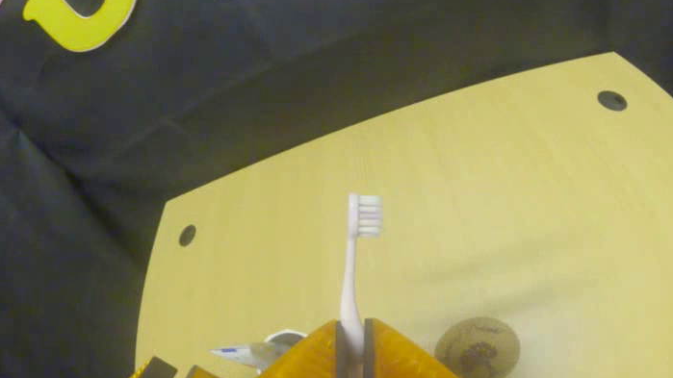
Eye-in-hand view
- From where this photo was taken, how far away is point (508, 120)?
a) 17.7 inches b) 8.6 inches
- a
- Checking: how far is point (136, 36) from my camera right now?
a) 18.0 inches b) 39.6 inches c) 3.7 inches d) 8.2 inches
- a
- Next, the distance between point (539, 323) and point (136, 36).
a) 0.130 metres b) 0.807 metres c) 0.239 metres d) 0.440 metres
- b
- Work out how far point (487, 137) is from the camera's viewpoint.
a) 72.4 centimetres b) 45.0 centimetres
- b
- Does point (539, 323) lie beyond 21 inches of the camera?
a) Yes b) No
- b
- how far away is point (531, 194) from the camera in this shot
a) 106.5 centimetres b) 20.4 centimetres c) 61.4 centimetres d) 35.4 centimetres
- d
